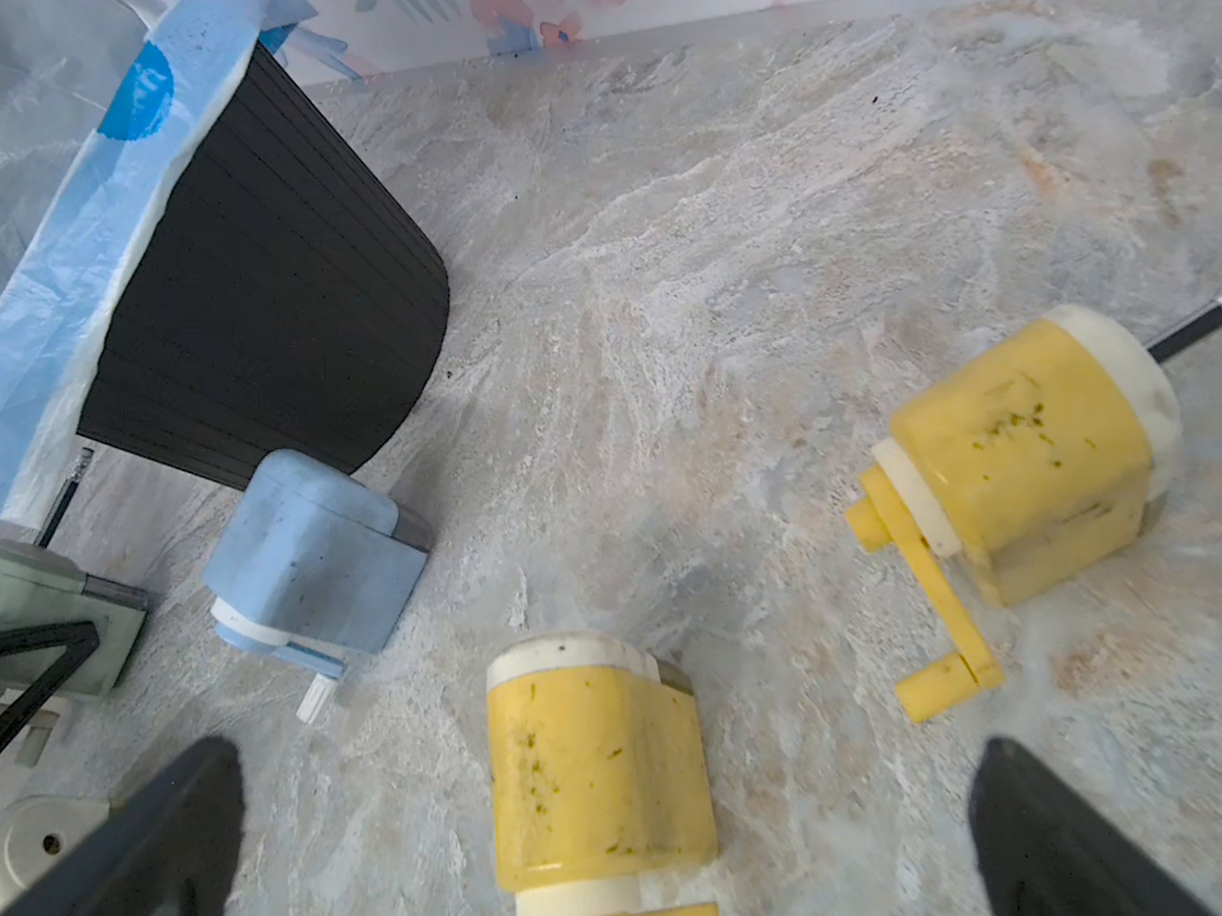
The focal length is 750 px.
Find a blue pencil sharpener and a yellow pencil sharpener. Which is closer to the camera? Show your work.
Blue pencil sharpener: pixel (318, 560), depth ≈ 31.8 cm
Yellow pencil sharpener: pixel (594, 737), depth ≈ 21.7 cm
Compare the depths: 21.7 < 31.8
Answer: yellow pencil sharpener
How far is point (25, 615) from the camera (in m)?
0.40
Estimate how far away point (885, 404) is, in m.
0.30
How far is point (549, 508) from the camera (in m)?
0.35
